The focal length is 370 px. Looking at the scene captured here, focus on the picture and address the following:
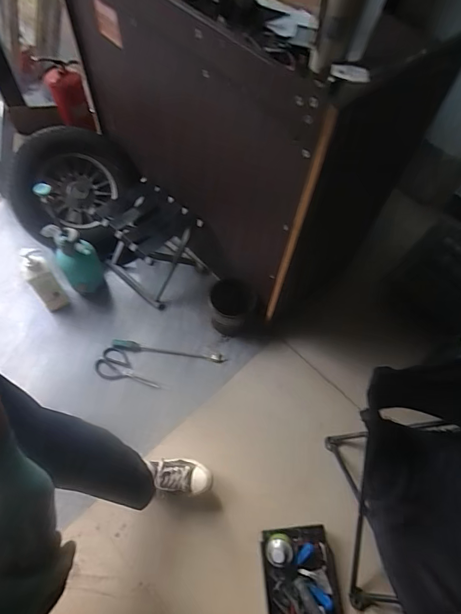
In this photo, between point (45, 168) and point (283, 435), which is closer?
point (283, 435)

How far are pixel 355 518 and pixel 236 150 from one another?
1162 millimetres

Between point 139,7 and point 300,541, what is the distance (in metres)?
1.398

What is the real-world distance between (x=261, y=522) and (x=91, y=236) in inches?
43.88

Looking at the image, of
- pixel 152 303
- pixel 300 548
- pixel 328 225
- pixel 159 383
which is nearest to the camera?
pixel 300 548

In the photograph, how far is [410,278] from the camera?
5.073 feet

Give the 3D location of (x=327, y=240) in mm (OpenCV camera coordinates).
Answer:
(426, -292, 1648)

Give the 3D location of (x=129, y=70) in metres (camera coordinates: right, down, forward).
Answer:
(-0.292, -0.686, 1.087)

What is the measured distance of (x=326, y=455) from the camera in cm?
115.8

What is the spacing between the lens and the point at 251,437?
121.4 cm

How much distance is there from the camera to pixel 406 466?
909 mm

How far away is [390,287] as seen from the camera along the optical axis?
1.612 m

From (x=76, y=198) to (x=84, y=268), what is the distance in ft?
1.008

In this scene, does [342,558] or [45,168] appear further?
[45,168]

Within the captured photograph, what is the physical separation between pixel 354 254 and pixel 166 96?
1.008 meters

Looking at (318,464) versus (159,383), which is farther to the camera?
(159,383)

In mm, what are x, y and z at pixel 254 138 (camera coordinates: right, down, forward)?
(73, -501, 1114)

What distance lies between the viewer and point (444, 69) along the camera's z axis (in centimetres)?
78.4

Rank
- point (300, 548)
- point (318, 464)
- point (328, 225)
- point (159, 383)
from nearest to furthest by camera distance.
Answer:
point (300, 548)
point (318, 464)
point (159, 383)
point (328, 225)

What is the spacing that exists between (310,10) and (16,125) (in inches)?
46.51

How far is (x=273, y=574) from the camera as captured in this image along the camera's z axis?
0.992m

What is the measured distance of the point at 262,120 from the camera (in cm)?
98.4

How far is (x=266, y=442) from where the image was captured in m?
1.204
